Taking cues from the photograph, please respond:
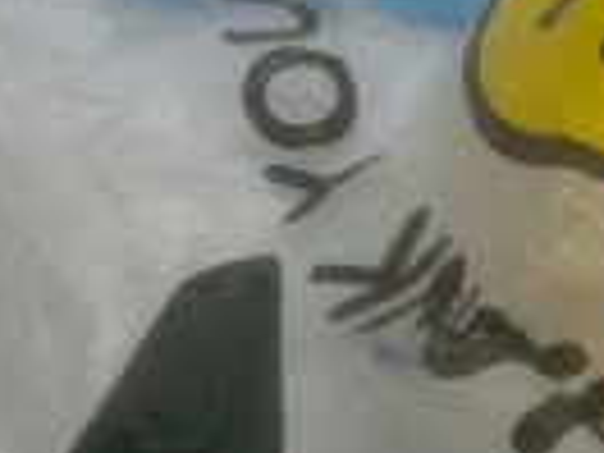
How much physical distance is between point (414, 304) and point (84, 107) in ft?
0.345

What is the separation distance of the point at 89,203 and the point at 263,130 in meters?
0.045

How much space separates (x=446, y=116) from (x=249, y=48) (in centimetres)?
5.9

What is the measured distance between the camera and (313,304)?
0.213 metres

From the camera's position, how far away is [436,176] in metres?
0.229

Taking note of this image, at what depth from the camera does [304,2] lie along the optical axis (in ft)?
0.909

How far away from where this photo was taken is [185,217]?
23.3 centimetres

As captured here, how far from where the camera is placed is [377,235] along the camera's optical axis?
8.74 inches

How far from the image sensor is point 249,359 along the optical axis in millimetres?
86

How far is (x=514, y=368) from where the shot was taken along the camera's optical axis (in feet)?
0.636

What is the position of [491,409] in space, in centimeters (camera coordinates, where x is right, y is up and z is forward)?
(3.7, -3.6, 19.0)

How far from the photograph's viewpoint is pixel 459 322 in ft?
0.664

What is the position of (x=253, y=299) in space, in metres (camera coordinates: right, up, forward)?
(-0.004, -0.007, 0.095)

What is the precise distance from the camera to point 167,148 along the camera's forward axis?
0.248 meters

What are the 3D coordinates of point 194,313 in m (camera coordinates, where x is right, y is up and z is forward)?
(-0.010, -0.008, 0.093)
